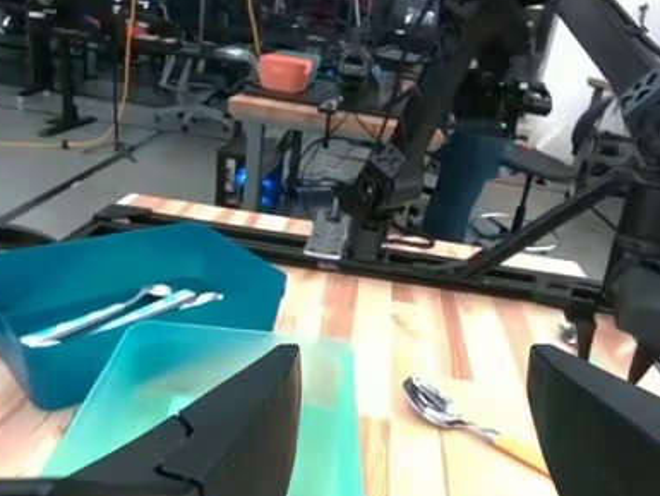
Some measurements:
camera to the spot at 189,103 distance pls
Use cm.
480.5 cm
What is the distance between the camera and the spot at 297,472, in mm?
413 mm
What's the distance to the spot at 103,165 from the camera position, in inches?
143.5 in
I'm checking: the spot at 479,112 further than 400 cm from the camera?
no
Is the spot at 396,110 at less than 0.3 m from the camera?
no
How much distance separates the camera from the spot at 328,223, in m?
0.848 m
